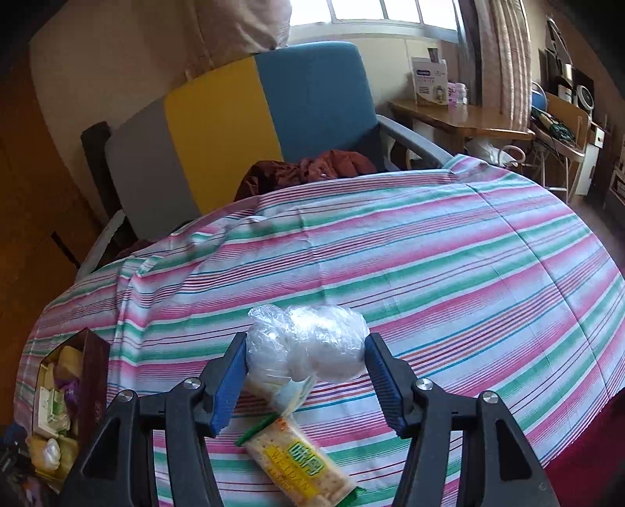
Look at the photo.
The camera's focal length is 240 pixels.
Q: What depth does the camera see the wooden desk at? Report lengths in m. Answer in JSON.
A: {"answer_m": 0.624}
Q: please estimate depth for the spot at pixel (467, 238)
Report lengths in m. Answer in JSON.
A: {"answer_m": 0.289}
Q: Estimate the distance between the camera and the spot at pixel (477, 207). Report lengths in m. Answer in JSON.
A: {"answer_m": 0.325}
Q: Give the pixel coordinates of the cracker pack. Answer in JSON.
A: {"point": [301, 460]}
